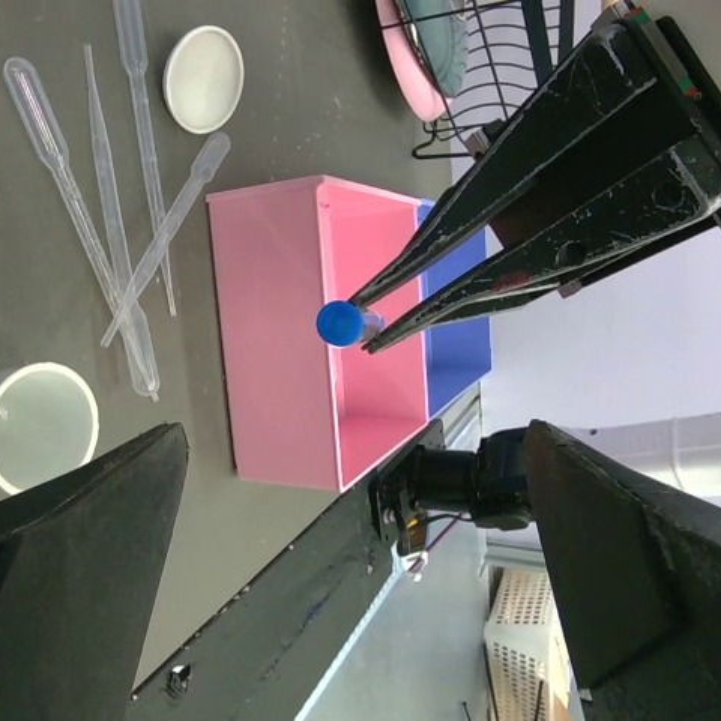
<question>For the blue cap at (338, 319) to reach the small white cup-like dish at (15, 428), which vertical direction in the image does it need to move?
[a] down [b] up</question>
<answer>a</answer>
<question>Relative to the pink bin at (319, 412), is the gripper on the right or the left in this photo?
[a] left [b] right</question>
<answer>b</answer>
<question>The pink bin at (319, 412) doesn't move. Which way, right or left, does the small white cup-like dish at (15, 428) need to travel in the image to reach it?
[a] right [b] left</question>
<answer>a</answer>
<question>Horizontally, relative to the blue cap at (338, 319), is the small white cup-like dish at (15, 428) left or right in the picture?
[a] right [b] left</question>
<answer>b</answer>
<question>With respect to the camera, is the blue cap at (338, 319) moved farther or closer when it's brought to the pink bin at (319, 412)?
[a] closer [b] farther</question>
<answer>b</answer>
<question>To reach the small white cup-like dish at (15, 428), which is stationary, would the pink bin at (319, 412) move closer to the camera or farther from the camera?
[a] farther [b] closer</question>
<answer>b</answer>
